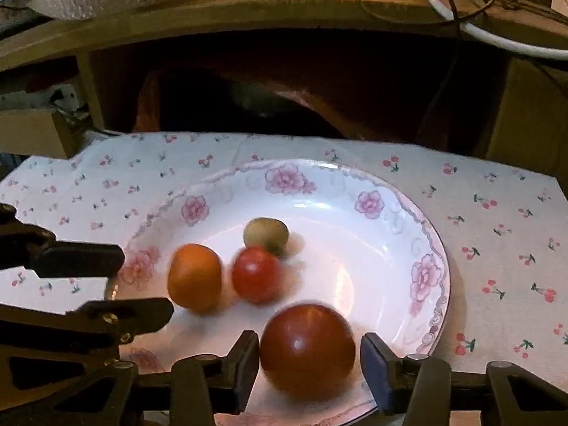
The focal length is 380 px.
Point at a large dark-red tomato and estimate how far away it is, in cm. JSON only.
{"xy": [308, 352], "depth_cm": 12.9}
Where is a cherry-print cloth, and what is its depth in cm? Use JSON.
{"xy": [515, 236], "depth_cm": 24.0}
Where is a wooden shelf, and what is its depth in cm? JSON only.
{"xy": [308, 13], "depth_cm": 24.3}
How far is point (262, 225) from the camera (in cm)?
22.1
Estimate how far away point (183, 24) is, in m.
0.257
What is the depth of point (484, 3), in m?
0.236
